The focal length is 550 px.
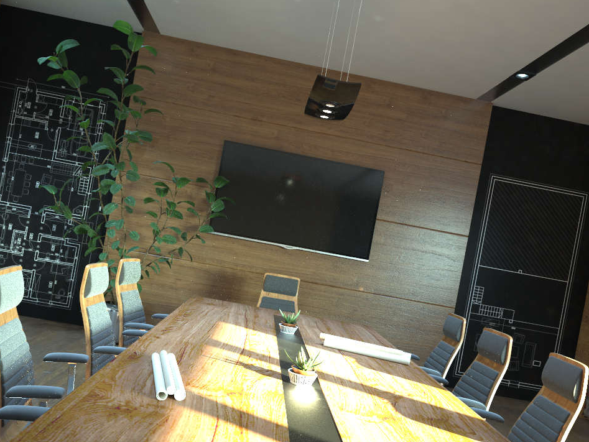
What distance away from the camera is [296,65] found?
6.98 meters

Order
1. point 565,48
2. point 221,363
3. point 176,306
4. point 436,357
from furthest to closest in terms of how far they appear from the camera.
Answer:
point 176,306 → point 565,48 → point 436,357 → point 221,363

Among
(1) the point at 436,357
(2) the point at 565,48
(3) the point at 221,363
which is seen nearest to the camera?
(3) the point at 221,363

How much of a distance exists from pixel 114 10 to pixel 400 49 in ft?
10.7

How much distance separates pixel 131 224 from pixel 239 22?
2697 millimetres

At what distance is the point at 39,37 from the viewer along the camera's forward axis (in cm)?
692

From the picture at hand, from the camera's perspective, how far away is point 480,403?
349cm

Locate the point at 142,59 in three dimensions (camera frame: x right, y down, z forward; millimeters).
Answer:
(-1856, -1974, 6881)

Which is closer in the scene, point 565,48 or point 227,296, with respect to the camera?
point 565,48

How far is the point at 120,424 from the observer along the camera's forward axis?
174 centimetres

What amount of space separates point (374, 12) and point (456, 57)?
120 centimetres

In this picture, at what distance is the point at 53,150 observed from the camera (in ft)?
22.6

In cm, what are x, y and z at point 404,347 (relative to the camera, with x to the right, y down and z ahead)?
(140, 161, 694)

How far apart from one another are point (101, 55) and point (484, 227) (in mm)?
5307

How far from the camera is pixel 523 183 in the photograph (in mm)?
7198

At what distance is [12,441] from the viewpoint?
1476mm

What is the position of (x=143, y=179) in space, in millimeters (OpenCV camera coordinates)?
(-1856, -501, 6828)

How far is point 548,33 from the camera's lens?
16.3 feet

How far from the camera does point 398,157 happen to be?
7.02 meters

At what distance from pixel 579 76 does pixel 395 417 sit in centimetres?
482

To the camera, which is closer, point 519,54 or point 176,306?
point 519,54

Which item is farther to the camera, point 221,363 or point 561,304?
point 561,304

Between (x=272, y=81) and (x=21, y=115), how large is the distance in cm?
311
